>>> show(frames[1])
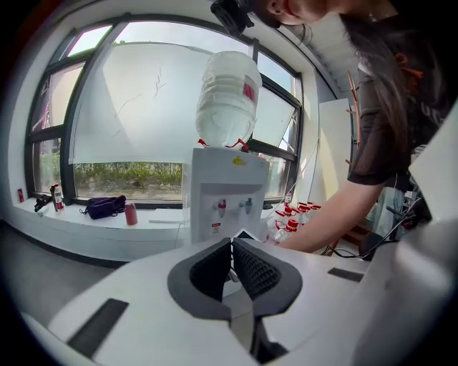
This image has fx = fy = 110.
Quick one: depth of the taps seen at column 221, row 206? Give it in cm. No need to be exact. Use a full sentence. From the look of it, the taps seen at column 221, row 206 are 35 cm from the camera.
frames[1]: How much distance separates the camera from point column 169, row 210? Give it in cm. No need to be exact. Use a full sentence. Relative to the camera, point column 169, row 210 sits at a depth of 79 cm.
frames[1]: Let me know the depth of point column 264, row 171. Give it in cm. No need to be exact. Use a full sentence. Point column 264, row 171 is at a depth of 41 cm.
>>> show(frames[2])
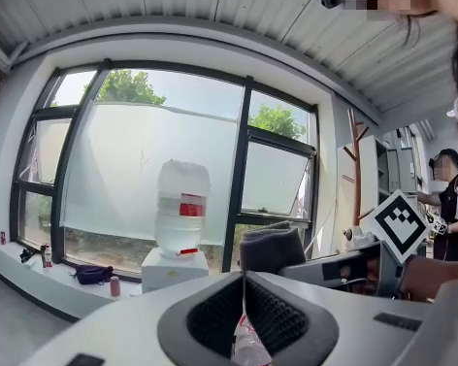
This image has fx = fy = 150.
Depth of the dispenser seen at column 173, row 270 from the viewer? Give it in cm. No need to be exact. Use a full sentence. From the lens, the dispenser seen at column 173, row 270 is about 56 cm away.
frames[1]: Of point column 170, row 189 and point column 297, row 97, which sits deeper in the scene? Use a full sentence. When point column 170, row 189 and point column 297, row 97 are compared by camera distance, the farther is point column 297, row 97.
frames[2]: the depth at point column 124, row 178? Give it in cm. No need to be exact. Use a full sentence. Point column 124, row 178 sits 119 cm from the camera.
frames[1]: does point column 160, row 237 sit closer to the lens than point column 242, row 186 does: no
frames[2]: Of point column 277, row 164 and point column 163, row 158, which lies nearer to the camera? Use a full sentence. Comparing point column 277, row 164 and point column 163, row 158, the smaller distance from the camera belongs to point column 163, row 158.
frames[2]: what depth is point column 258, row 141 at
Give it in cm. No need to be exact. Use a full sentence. The depth of point column 258, row 141 is 144 cm.
